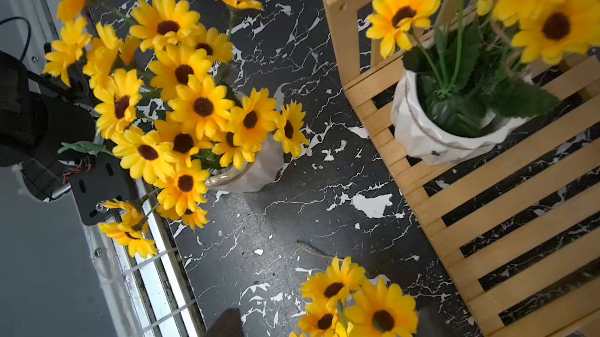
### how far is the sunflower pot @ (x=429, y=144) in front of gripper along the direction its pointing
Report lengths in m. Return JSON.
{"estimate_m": 0.127}

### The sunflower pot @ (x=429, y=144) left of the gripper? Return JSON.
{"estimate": false}

